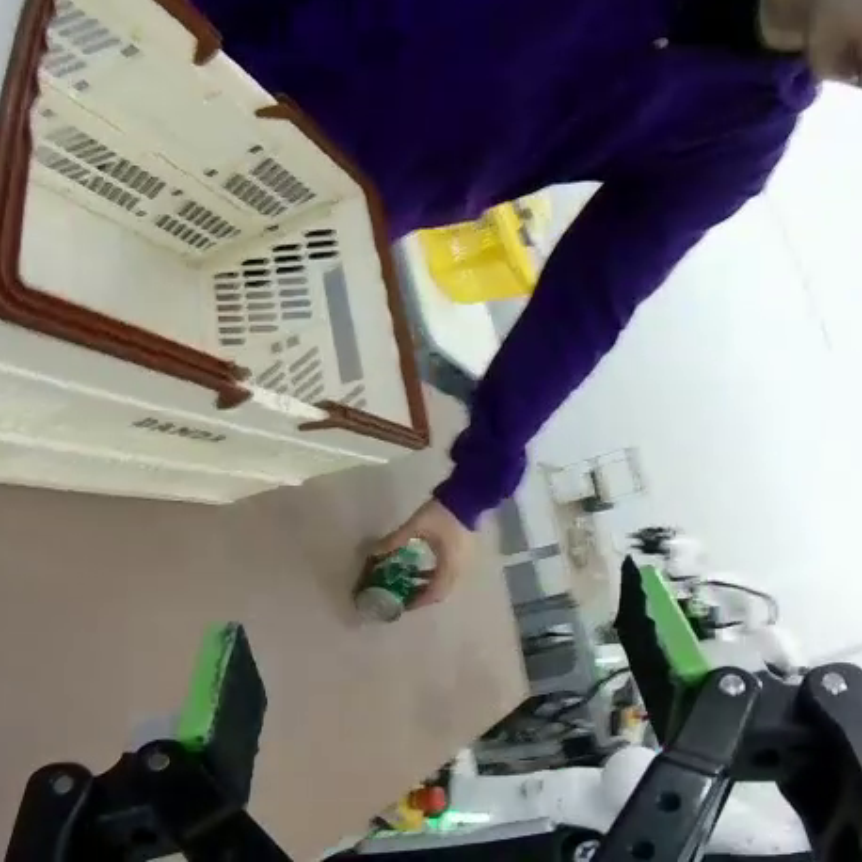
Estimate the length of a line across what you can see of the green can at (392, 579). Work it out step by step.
Actual size ≈ 5.9 cm
Edge pixels: (372, 564), (415, 596)
Apparent size = √((415 − 372)² + (596 − 564)²) = 54 px
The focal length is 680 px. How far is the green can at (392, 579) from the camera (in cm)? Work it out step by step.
Depth = focal length × actual size ÷ apparent size = 680 × 5.9 ÷ 54 = 74.3 cm
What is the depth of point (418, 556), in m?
0.771
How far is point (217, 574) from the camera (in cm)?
55.7
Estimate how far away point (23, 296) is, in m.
0.206
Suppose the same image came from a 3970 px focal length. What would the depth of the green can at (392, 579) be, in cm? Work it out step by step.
Depth = focal length × actual size ÷ apparent size = 3970 × 5.9 ÷ 54 = 433.8 cm
